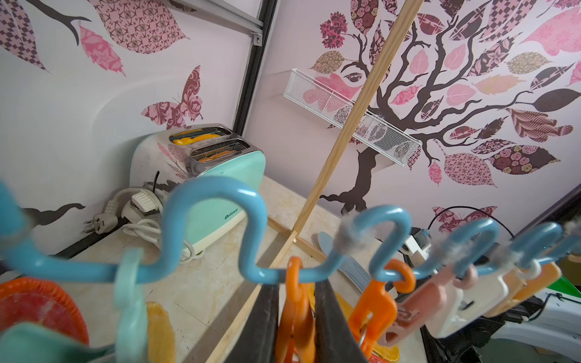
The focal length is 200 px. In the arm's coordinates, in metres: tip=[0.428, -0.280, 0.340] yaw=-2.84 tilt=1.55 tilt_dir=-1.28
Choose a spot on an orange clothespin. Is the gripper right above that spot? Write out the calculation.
Orange clothespin: at (297, 316)
Spot straight below the gripper: (293, 288)
Gap right in the image ≈ -0.001 m
Gap up in the image ≈ -0.017 m
Image right, in the arm's axes = (cos(yaw), sin(yaw)) = (cos(-2.84), sin(-2.84)) = (-0.955, -0.297)
Image up, in the arm's axes = (-sin(yaw), cos(yaw)) = (0.297, -0.955)
Move = gap right × image right + gap up × image up = -0.001 × (-0.955, -0.297) + (-0.017) × (0.297, -0.955) = (-0.004, 0.017) m
Target = tip + move = (0.428, -0.280) + (-0.004, 0.017) = (0.424, -0.263) m
Distance to move = √((-0.004)² + 0.017²) = 0.017 m
Lined up (within 0.02 m)? 0.017 < 0.02, so yes
